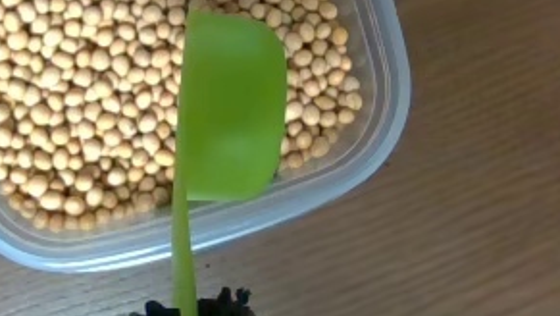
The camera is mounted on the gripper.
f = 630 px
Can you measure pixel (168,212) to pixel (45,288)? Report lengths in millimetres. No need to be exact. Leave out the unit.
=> 91
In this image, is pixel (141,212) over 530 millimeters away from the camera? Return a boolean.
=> False
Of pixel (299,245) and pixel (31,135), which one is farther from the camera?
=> pixel (299,245)
